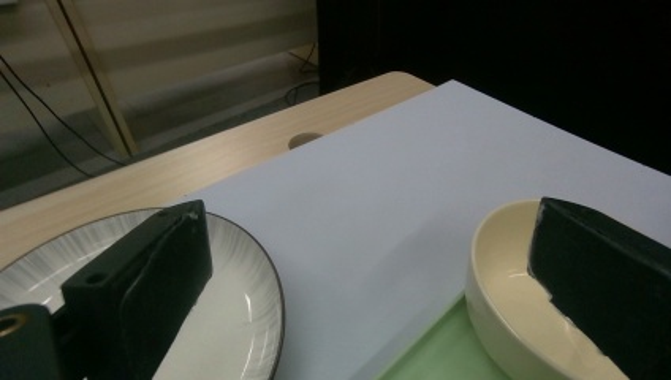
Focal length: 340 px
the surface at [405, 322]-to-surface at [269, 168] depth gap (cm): 10.4
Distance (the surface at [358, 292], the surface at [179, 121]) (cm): 149.1
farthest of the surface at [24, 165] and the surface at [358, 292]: surface at [24, 165]
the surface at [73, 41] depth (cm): 109.1
